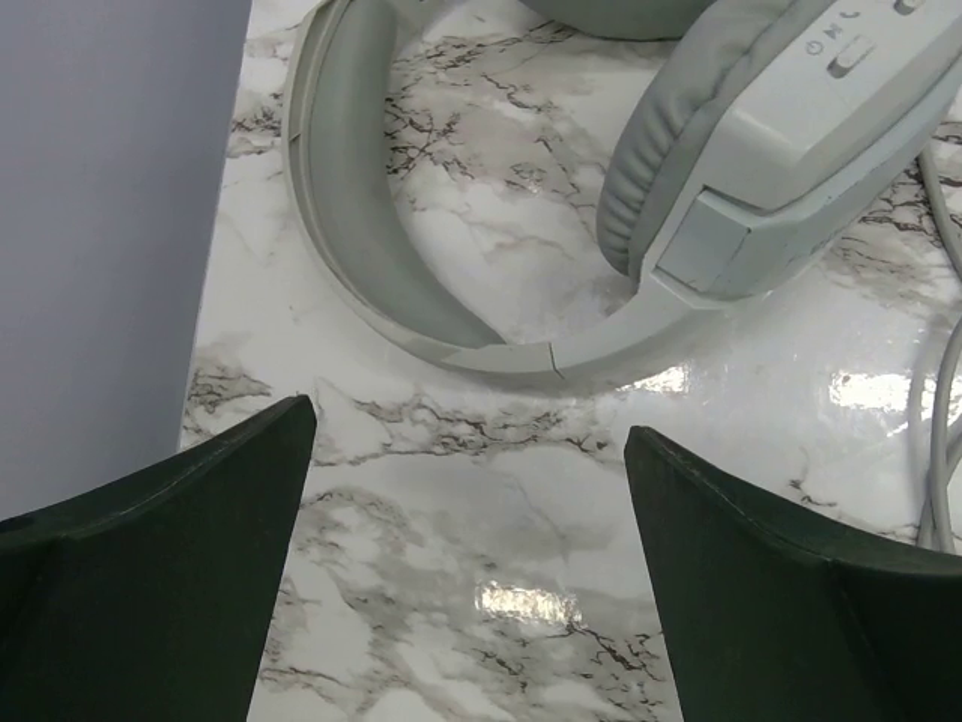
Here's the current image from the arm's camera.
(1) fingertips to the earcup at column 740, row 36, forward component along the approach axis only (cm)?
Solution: 5.6 cm
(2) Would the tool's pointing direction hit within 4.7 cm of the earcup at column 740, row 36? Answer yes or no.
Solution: no
